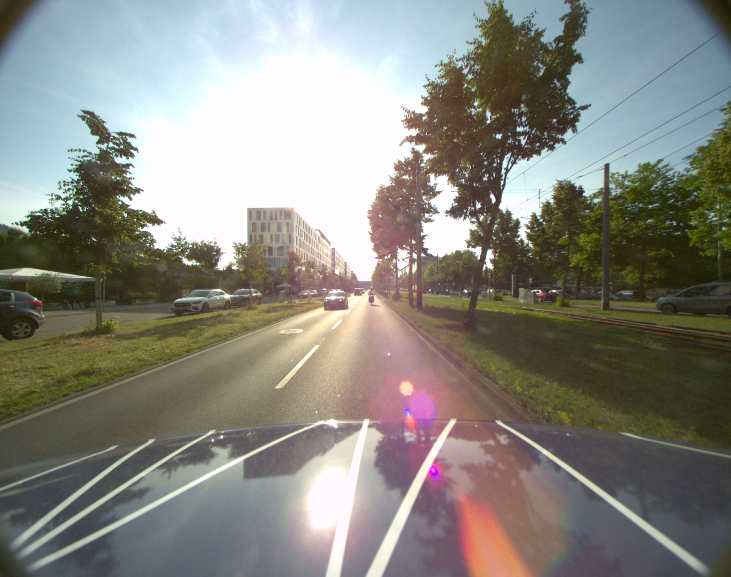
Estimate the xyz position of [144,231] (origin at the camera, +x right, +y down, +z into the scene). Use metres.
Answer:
(-6.94, -1.86, 8.02)

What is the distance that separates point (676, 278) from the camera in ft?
115

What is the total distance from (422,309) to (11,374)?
54.4 feet

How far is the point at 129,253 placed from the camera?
8809mm

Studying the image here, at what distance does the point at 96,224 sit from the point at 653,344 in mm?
15902

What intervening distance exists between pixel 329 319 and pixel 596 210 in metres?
34.3

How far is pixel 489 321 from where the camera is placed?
11721 millimetres

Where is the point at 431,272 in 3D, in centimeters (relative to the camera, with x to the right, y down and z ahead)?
(1445, -419, 5716)

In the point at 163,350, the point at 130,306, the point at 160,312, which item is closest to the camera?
the point at 163,350

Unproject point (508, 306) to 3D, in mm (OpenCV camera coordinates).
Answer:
(10818, 1171, 19545)

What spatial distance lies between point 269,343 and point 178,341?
2.81m

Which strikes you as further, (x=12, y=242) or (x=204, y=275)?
(x=204, y=275)

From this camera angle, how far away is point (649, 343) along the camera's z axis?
22.6ft

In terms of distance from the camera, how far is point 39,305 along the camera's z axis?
852 cm

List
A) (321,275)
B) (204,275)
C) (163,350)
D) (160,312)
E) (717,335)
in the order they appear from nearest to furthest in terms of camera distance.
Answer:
1. (163,350)
2. (717,335)
3. (160,312)
4. (321,275)
5. (204,275)

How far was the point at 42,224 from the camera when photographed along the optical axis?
22.7ft

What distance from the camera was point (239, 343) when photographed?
8.35 m

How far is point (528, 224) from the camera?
2015cm

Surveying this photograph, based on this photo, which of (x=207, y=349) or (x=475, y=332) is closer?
(x=207, y=349)

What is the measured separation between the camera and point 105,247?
346 inches

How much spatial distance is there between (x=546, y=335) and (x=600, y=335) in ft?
4.87

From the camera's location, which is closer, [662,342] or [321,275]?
[662,342]

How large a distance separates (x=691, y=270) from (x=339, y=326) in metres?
49.8
